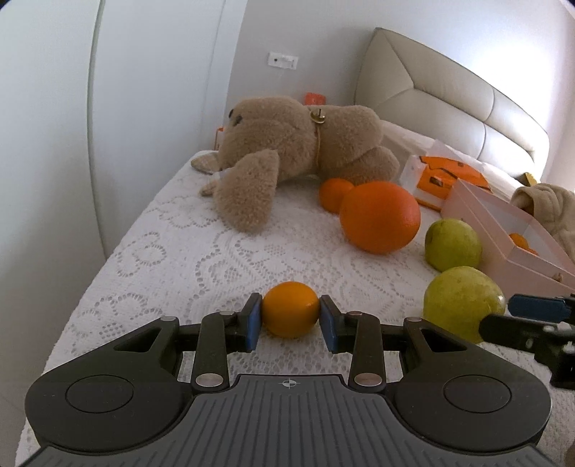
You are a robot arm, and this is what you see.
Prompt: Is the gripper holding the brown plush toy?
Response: No, it isn't.

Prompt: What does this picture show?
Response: A speckled light surface holds a black game controller, several round orange and green fruit-like objects, a brown plush toy and a box, with a cream chair back behind and a dark claw-like part at the right edge.

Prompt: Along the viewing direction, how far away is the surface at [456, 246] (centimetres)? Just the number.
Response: 22.3

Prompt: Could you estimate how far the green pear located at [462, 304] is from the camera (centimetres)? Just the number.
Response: 13.7

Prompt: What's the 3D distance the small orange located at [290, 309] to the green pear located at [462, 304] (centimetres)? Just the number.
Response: 10.6

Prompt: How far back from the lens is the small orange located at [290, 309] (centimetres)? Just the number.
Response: 13.2

